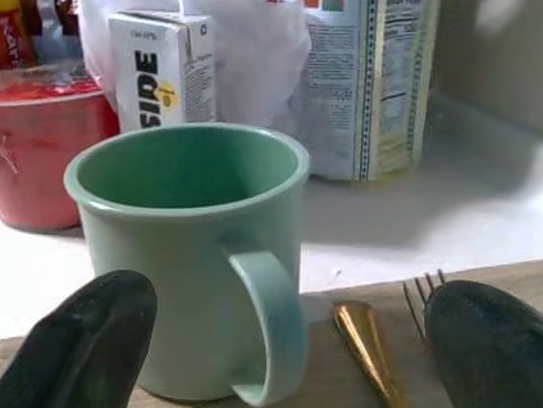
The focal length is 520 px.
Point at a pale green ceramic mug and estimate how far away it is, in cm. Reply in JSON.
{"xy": [174, 229], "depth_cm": 14.6}
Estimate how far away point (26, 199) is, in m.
0.302
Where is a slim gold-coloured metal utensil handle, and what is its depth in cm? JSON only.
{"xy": [356, 322], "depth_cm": 22.0}
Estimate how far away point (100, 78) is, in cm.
27.4
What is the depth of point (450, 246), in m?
0.275
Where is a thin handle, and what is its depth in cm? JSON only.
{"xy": [265, 268], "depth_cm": 14.3}
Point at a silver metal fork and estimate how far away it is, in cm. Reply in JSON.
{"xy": [419, 286], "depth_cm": 24.0}
